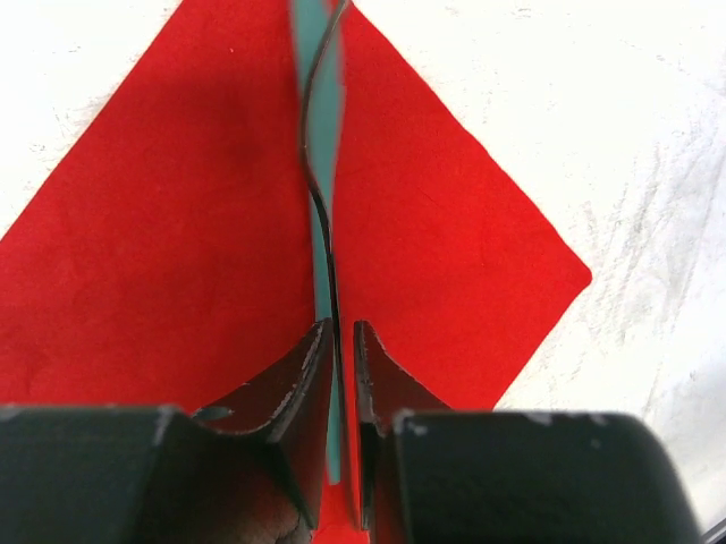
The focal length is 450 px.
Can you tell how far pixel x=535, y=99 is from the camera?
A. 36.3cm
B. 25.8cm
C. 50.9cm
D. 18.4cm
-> D
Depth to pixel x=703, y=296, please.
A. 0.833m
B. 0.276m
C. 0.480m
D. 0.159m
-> B
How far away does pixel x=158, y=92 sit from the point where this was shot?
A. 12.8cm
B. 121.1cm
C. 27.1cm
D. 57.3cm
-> A
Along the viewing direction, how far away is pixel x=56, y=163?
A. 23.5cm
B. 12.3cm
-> B
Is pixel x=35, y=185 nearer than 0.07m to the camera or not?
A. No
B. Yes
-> A
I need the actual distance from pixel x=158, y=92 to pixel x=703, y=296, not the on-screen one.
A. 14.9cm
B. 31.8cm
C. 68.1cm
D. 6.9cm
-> B
